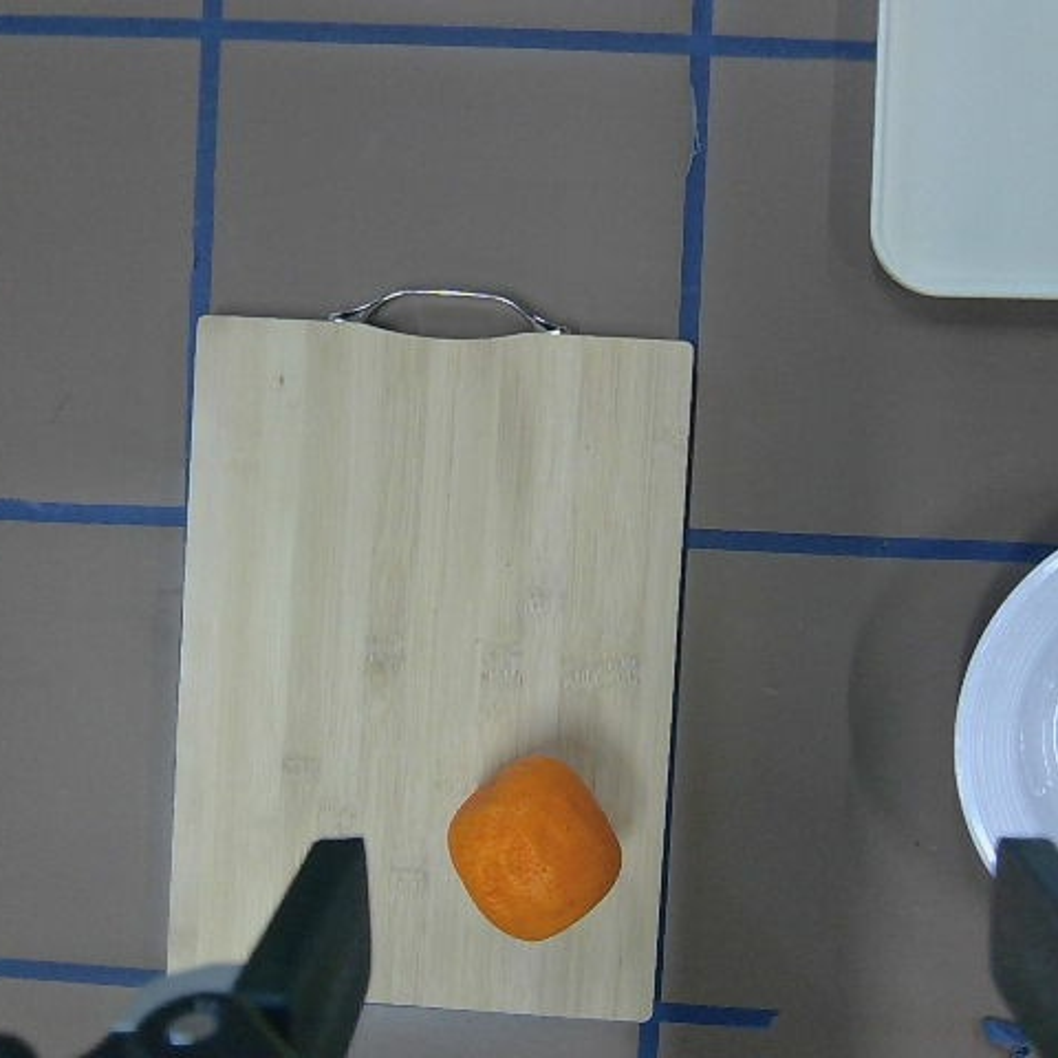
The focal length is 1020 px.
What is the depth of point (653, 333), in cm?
49.9
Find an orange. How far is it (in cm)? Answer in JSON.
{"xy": [534, 847], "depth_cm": 42.8}
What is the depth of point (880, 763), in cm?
50.5
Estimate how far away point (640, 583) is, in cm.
49.3
